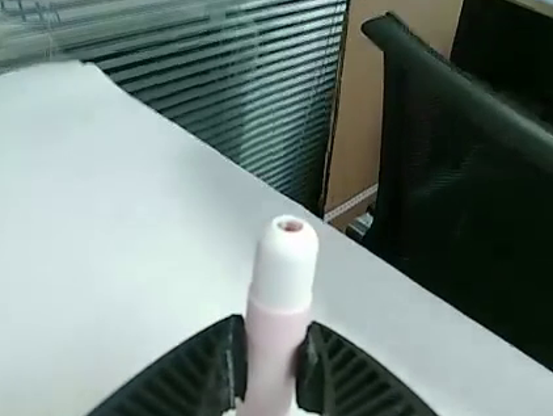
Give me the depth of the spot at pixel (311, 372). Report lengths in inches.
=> 5
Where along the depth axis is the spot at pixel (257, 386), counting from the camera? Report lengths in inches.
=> 5
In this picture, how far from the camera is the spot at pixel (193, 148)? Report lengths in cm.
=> 61
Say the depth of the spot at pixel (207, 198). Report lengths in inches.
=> 22
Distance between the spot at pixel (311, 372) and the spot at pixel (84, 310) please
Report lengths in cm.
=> 35
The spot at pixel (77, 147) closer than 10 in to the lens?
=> nope
